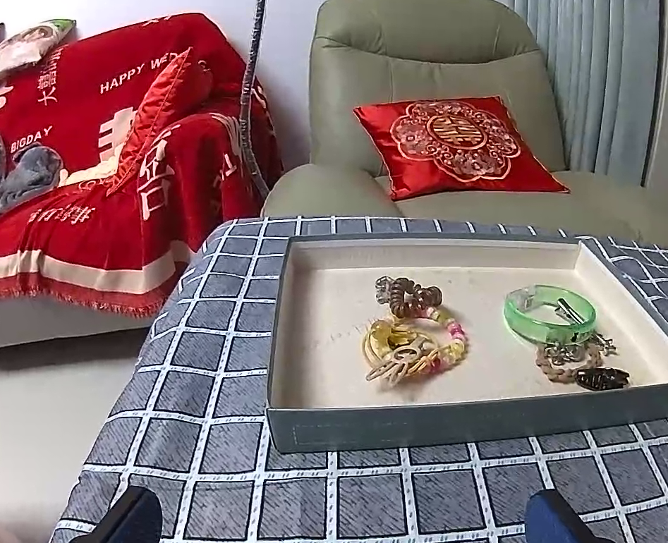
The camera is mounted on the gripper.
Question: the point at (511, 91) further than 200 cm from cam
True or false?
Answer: false

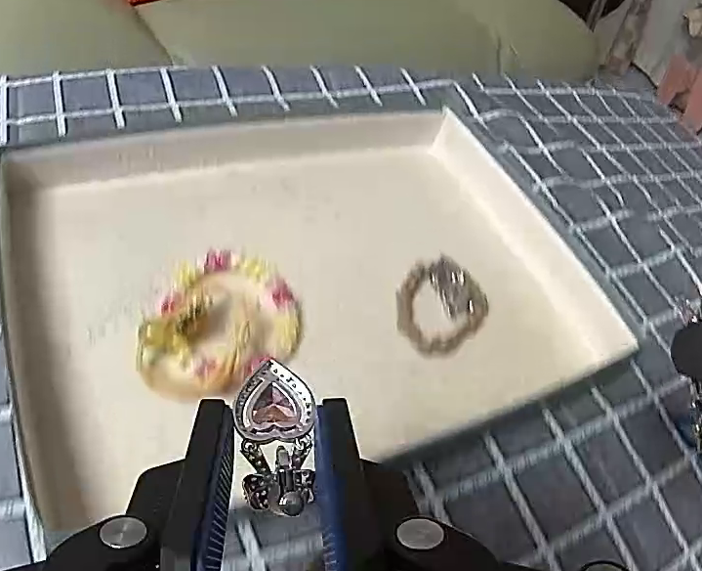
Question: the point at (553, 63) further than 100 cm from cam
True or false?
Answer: false

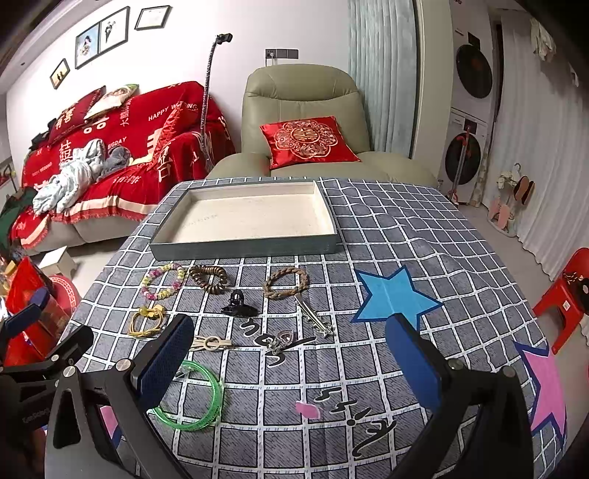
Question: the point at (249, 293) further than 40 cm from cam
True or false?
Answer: false

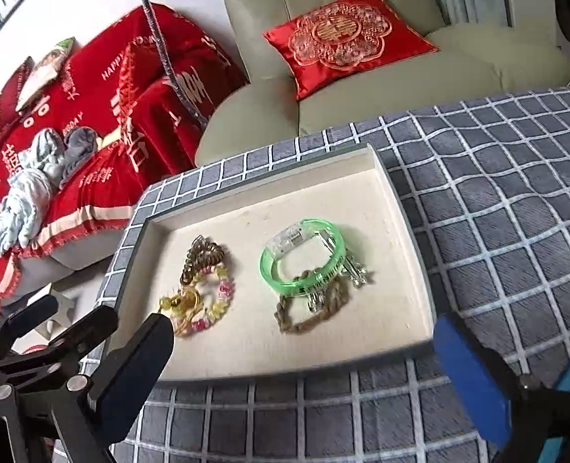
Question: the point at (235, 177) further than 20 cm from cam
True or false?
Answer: true

